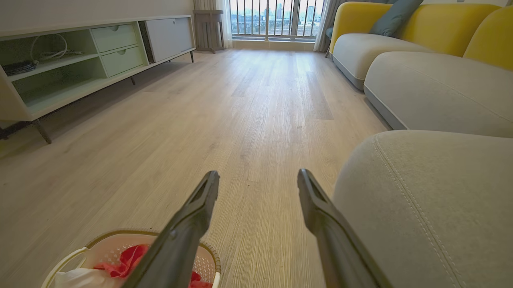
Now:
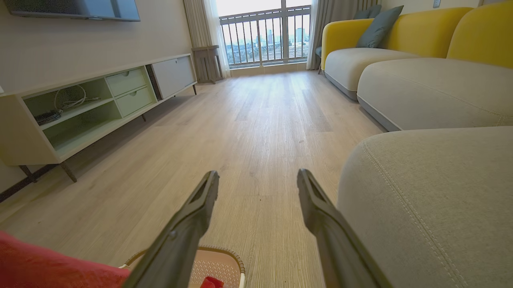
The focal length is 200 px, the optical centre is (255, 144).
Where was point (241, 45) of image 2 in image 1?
[248, 15]
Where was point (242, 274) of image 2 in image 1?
[217, 274]
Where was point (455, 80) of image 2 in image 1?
[476, 82]
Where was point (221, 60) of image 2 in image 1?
[224, 28]
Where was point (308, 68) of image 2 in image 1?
[315, 49]
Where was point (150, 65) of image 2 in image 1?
[143, 22]
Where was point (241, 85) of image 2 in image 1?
[243, 59]
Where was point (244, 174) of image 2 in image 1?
[234, 155]
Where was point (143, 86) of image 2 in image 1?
[133, 45]
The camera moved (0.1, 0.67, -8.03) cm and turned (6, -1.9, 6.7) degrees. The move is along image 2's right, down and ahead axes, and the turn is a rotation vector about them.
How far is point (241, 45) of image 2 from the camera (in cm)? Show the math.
In image 1: (248, 15)
Lens distortion: small
Without the rotation = (248, 15) rotated by (-6, 1.9, -6.7) degrees = (242, 44)
Parallax in x = 242 - 241 = 1 px, too small to triangulate
Estimated depth ≈ 386.3 cm
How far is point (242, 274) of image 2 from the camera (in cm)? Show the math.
In image 1: (217, 274)
Lens distortion: small
Without the rotation = (217, 274) rotated by (-6, 1.9, -6.7) degrees = (239, 309)
Parallax in y = 309 - 274 = 35 px
Pixels from centre = 309 - 144 = 165 px
Depth = (focal length · move down - pixels from centre · move ahead) / parallax = (200 · 0.67 - 165 · (-8.03)) / 35 = (134 - (-1324.95)) / 35 = 1458.95 / 35 = 41.7 cm
